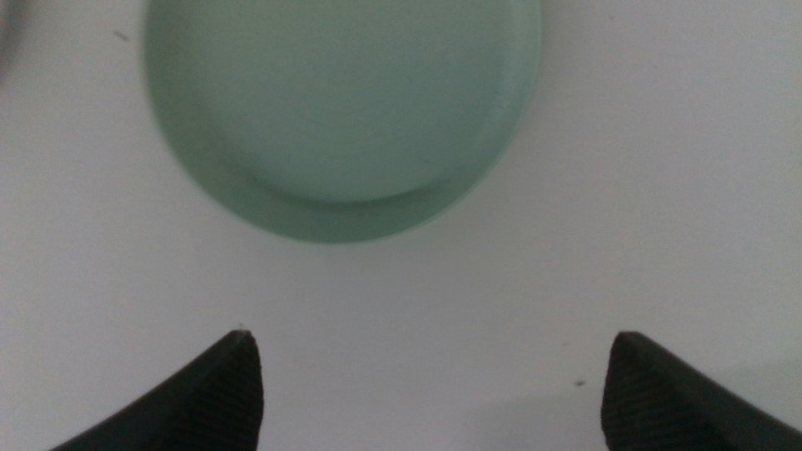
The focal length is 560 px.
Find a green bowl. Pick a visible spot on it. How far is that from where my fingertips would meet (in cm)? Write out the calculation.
Where the fingertips would meet: pixel (427, 381), depth ≈ 11.9 cm
Green bowl: pixel (341, 104), depth ≈ 27.6 cm
Forward = object depth − fingertip depth = 27.6 − 11.9 = 15.7 cm
Right of the fingertips ≈ -3.2 cm
Down from the fingertips ≈ -9.3 cm
Total distance = √(forward² + right² + down²) = √(15.7² + (-3.2)² + (-9.3)²) = 18.5 cm
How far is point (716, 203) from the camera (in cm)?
26.0
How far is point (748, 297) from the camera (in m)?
0.26
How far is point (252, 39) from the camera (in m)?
0.28
